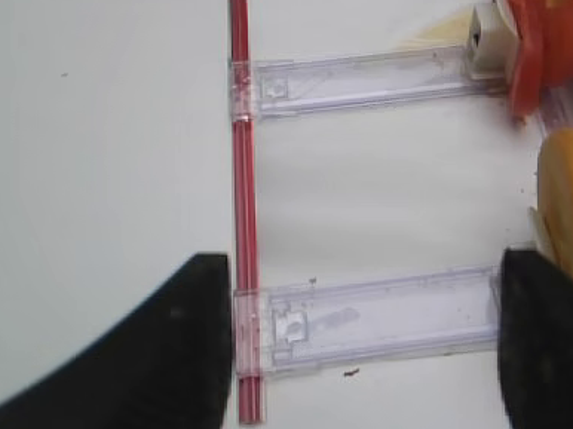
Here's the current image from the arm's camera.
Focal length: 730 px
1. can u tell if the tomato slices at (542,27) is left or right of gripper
Right, as far as I can tell.
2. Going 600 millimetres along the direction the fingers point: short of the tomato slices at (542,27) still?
No.
